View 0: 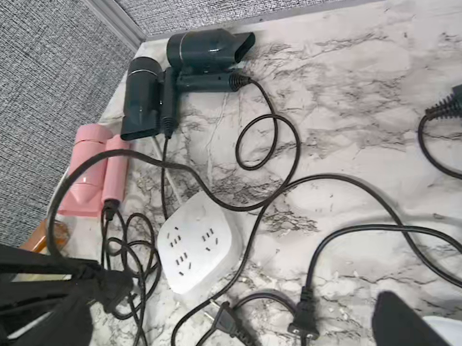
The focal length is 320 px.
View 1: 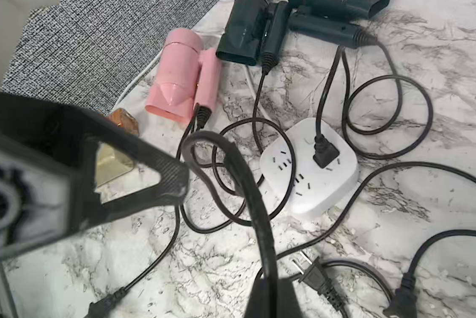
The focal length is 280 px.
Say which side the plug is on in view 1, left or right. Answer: left
